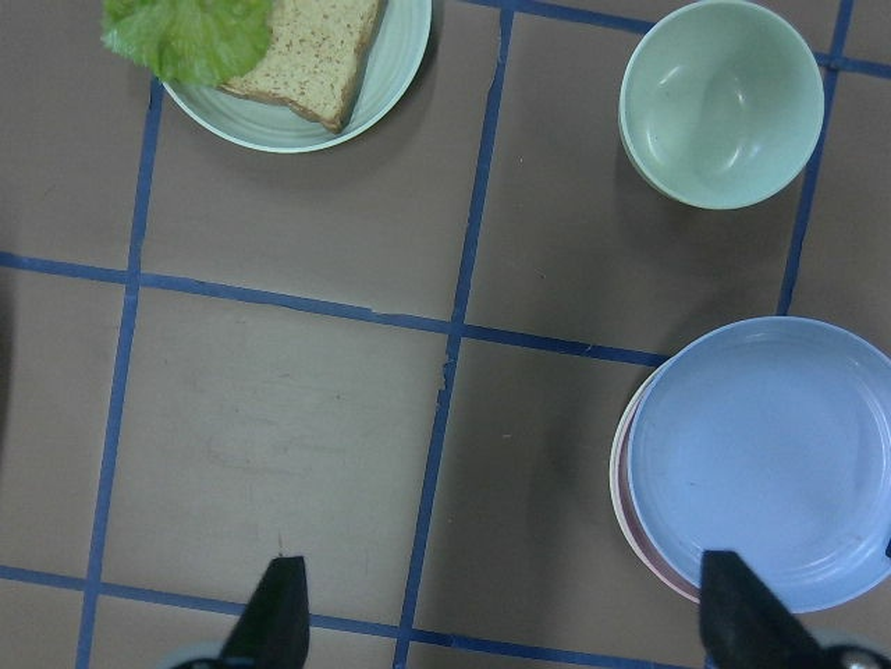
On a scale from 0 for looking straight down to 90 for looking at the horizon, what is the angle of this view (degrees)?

4 deg

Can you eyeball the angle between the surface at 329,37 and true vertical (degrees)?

87 deg

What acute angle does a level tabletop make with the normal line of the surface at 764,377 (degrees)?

67 deg

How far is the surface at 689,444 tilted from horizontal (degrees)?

5 deg

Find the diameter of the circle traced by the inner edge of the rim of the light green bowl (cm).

12.6 cm

